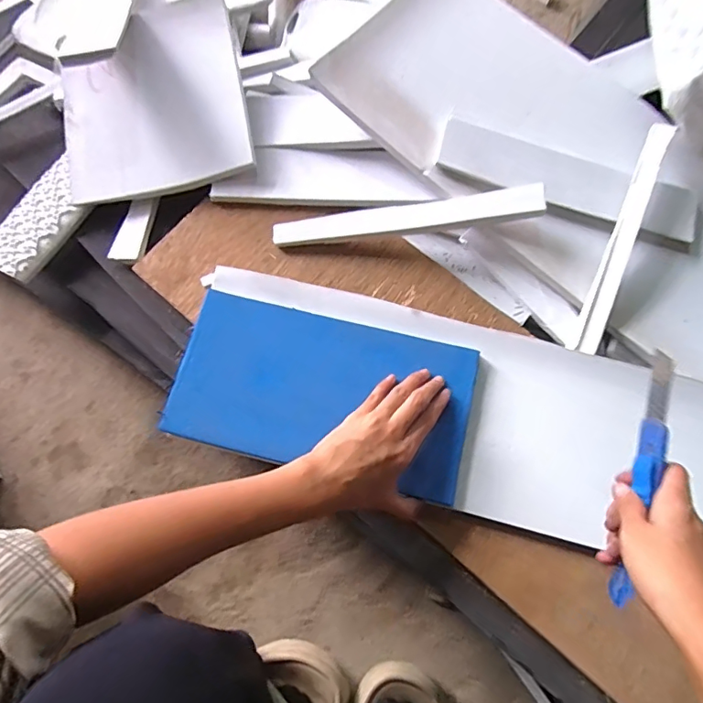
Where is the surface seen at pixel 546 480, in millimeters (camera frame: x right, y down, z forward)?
(182, 120, 476)

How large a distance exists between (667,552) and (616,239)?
1.082 feet

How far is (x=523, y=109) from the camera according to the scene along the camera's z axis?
1.952ft

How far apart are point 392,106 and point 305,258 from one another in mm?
190

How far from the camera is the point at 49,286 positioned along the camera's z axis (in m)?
0.58

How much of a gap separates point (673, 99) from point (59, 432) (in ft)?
2.61

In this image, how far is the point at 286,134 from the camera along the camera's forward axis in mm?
594

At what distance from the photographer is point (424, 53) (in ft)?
1.87

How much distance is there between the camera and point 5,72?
666 mm

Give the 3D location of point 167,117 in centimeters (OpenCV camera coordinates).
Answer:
(-21.5, -27.4, 59.8)

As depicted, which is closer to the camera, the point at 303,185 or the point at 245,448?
the point at 245,448

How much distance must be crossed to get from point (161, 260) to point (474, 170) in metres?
0.36

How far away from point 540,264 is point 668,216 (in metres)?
0.15

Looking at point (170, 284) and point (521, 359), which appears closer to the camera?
point (521, 359)

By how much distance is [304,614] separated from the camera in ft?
1.81

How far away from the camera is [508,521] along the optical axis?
18.50 inches

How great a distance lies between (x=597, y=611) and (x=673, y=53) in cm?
56.5

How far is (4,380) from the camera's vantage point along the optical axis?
0.65m

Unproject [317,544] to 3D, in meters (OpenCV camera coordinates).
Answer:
(-0.039, 0.218, 0.577)

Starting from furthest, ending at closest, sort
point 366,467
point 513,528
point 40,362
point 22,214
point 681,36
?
point 40,362 → point 22,214 → point 681,36 → point 513,528 → point 366,467

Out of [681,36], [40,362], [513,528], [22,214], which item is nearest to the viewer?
[513,528]

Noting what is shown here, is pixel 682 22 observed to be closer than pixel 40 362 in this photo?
Yes

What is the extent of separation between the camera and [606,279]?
51.7cm
